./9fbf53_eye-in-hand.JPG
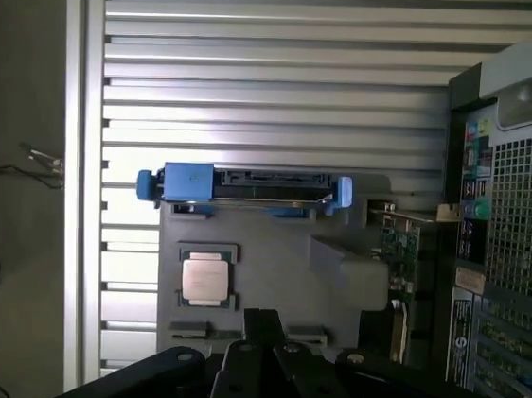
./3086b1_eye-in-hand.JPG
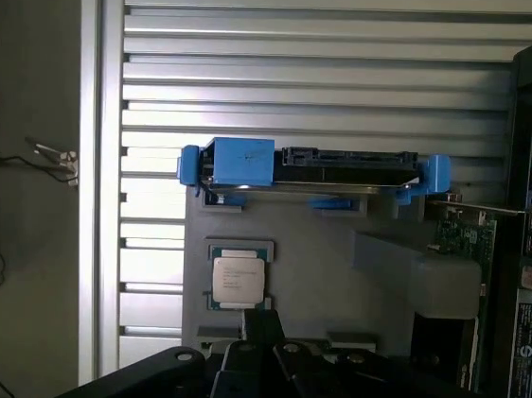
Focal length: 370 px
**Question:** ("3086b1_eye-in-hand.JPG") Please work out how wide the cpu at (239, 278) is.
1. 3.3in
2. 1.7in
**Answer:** 2

